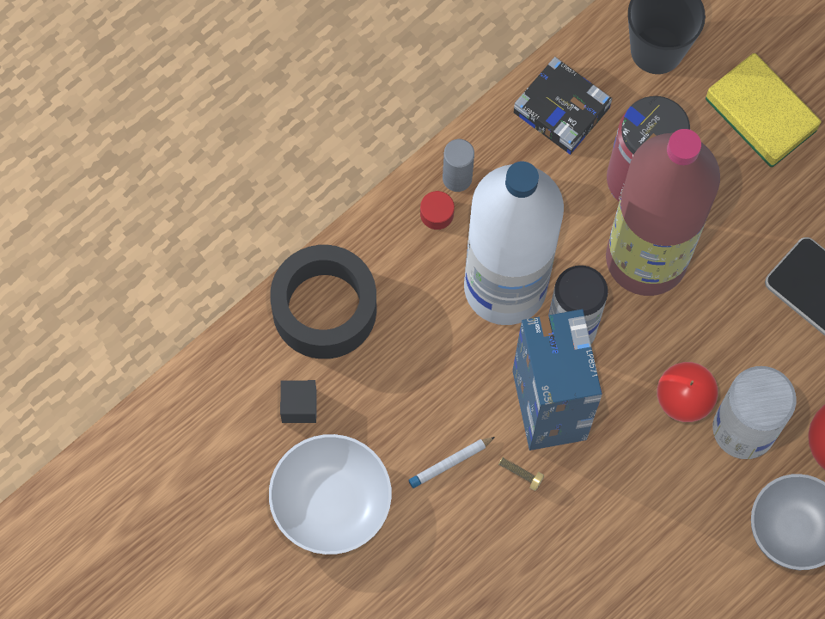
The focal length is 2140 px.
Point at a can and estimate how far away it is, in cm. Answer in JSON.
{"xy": [754, 412], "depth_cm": 209.8}
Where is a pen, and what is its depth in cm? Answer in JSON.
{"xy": [449, 462], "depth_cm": 219.4}
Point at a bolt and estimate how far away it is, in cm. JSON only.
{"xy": [522, 473], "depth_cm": 218.8}
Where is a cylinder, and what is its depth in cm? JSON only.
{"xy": [458, 165], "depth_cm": 222.9}
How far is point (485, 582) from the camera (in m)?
2.166
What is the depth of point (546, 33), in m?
3.186
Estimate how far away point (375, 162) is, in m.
3.119
